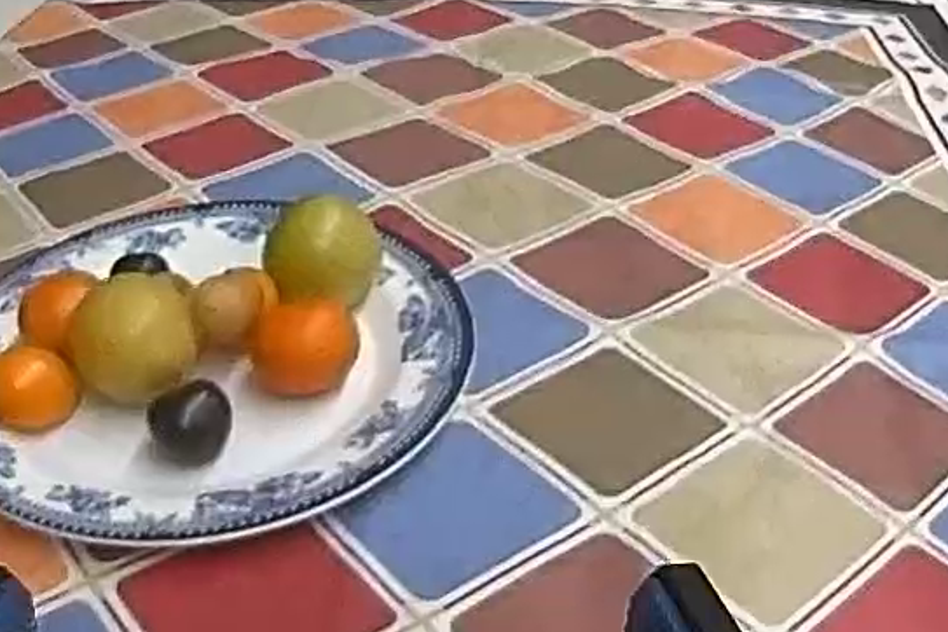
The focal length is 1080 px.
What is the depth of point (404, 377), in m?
0.405
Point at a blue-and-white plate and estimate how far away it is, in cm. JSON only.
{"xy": [96, 477], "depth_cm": 37.6}
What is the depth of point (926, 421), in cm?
37.3
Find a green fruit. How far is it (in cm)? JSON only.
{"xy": [318, 248], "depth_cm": 43.2}
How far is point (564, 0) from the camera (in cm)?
78.5
